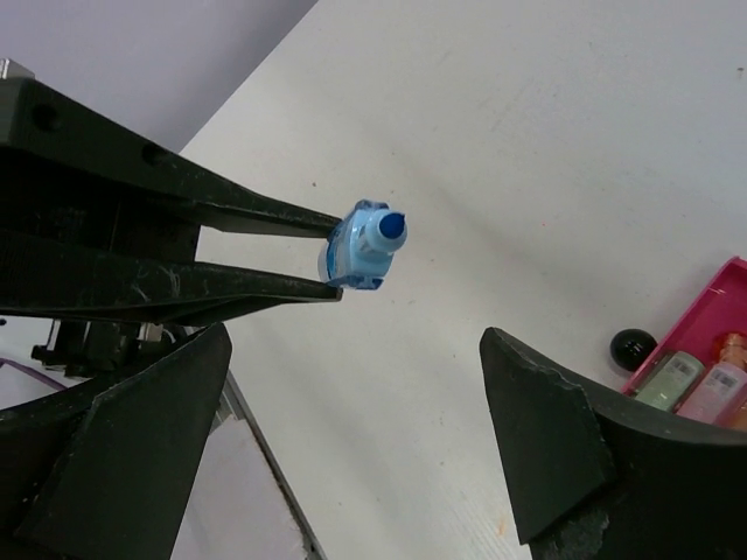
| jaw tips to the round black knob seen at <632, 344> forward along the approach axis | 8.4cm |
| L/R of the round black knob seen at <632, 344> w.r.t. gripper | Right |
